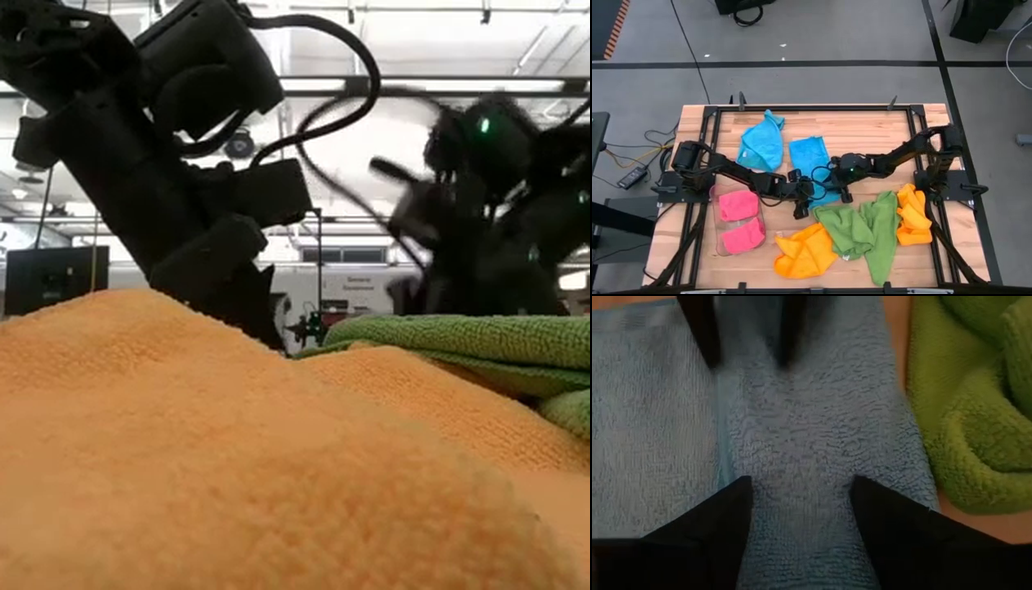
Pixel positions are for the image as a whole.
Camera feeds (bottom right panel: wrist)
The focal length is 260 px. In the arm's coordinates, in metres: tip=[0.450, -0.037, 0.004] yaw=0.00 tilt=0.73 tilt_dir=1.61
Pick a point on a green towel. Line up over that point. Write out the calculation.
Green towel: pixel (977, 402)
Where the gripper would land: (807, 492)
Error right in the image ≈ 0.062 m
Error up in the image ≈ 0.026 m
Image right, in the arm's axes = (cos(yaw), sin(yaw)) = (cos(0.00), sin(0.00)) = (1.000, 0.000)
Image up, in the arm's axes = (-sin(yaw), cos(yaw)) = (0.000, 1.000)
Move = error right × image right + error up × image up = 0.062 × (1.000, 0.000) + 0.026 × (0.000, 1.000) = (0.062, 0.026) m
New position = tip + move = (0.450, -0.037) + (0.062, 0.026) = (0.512, -0.011) m
Length of the move = √(0.062² + 0.026²) = 0.067 m
Lined up before the move (within 0.02 m)? 0.067 ≥ 0.02, so no
